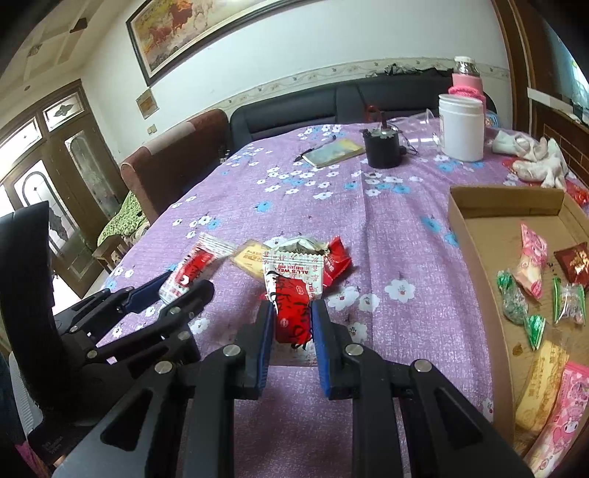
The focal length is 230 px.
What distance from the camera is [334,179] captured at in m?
0.338

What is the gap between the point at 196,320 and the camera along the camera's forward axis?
20.5cm

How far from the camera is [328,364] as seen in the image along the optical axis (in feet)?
0.236

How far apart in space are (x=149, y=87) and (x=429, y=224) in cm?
264.5

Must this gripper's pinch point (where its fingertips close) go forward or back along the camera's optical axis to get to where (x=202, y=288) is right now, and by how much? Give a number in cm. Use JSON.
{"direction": "forward", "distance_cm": 2.9}

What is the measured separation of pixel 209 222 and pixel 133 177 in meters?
1.114

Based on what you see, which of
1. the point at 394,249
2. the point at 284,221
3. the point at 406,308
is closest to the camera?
the point at 406,308

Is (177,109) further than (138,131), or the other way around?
(138,131)

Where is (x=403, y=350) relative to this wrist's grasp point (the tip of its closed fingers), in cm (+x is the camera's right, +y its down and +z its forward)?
(7.5, 3.5, 0.2)

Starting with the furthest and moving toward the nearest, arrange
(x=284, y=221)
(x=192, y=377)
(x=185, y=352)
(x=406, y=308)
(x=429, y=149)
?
(x=429, y=149) → (x=284, y=221) → (x=406, y=308) → (x=185, y=352) → (x=192, y=377)

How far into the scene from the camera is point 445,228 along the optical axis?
0.195m

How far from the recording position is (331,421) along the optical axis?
11.0cm

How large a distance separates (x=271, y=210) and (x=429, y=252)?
0.210m

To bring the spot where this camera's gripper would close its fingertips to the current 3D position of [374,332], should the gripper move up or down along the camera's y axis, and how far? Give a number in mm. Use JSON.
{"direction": "down", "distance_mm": 26}

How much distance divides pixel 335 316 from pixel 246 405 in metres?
0.099

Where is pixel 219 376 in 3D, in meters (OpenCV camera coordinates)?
(-0.024, 0.042, 0.062)

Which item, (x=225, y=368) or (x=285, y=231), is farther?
(x=285, y=231)

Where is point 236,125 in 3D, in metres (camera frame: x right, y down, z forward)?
(-0.417, -0.896, 1.459)

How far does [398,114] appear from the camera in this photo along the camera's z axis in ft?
3.427

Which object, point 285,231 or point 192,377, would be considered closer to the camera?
point 192,377

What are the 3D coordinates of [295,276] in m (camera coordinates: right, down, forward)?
(0.002, 0.017, 0.133)

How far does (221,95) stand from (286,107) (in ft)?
2.326

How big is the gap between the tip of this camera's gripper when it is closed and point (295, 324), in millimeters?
19

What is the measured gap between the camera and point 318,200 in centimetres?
29.3

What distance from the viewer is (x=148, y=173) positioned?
108.1 cm

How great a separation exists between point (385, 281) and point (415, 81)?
1.411 metres

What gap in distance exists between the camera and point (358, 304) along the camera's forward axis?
0.169 meters
